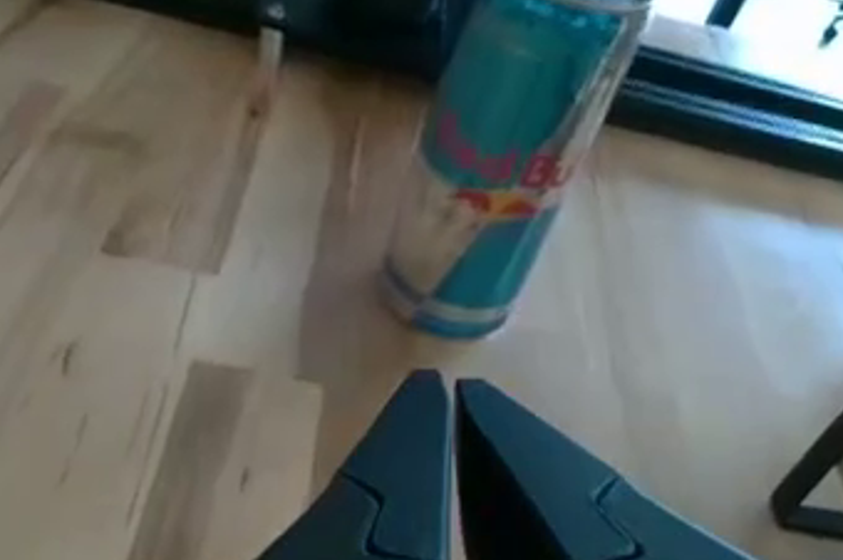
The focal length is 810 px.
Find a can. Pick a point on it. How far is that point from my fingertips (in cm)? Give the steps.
Where the fingertips would meet: at (469, 407), depth ≈ 10.9 cm
Can: at (551, 35), depth ≈ 22.0 cm
Forward = object depth − fingertip depth = 22.0 − 10.9 = 11.1 cm
Right of the fingertips ≈ 3.3 cm
Down from the fingertips ≈ -8.3 cm
Distance = √(forward² + right² + down²) = √(11.1² + 3.3² + (-8.3)²) = 14.2 cm
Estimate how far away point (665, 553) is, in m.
0.06
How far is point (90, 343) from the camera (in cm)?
25.9
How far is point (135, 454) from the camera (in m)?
0.23
